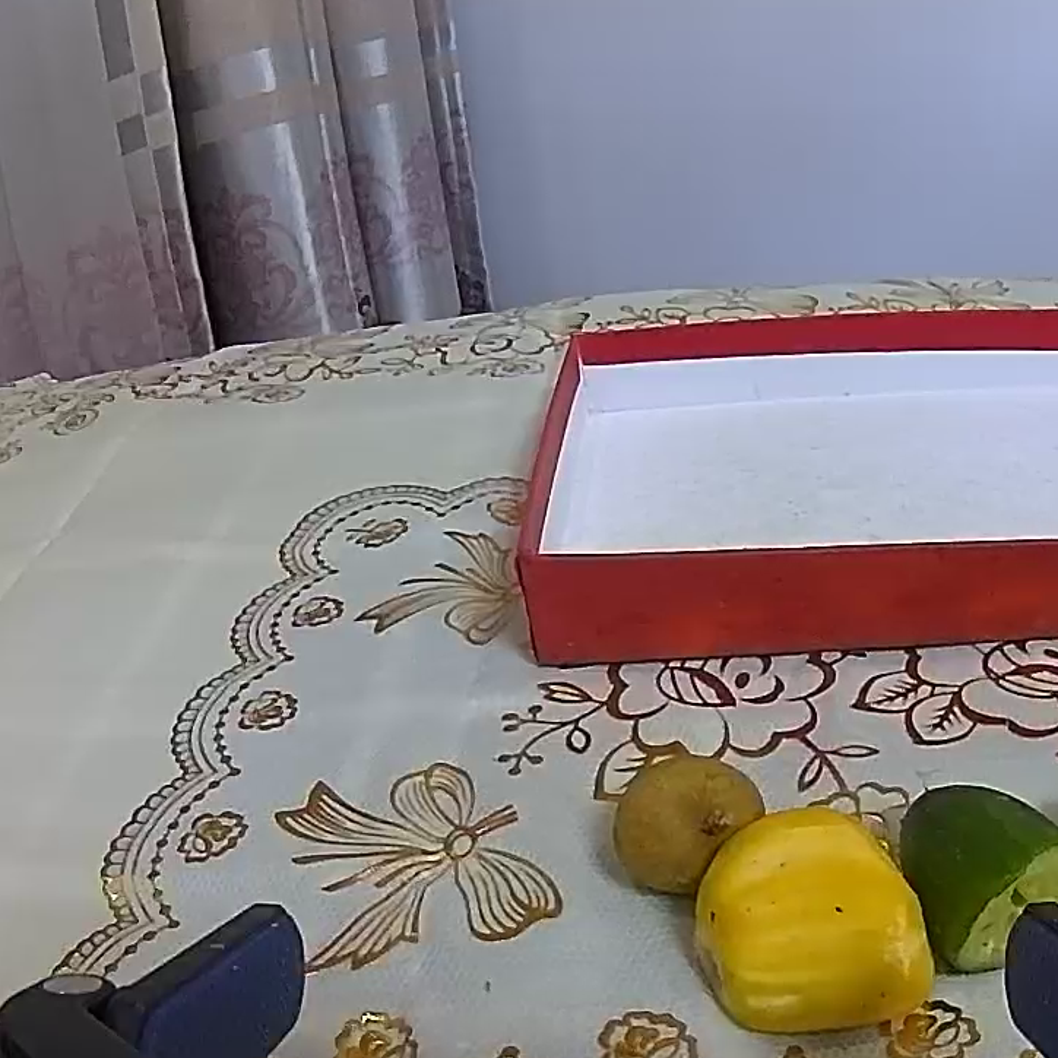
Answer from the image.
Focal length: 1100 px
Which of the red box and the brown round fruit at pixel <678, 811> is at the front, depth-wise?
brown round fruit
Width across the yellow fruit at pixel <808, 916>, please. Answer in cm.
4.1
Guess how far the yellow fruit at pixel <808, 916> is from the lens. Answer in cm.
19.2
